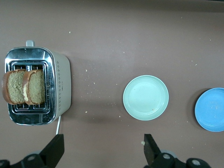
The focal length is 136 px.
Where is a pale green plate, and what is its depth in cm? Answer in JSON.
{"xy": [145, 97], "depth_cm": 59.8}
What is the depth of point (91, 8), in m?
0.568
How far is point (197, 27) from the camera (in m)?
0.579
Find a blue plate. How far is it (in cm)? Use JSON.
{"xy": [211, 109], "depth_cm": 60.3}
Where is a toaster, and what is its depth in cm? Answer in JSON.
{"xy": [61, 84], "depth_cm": 46.5}
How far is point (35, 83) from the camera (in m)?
0.397
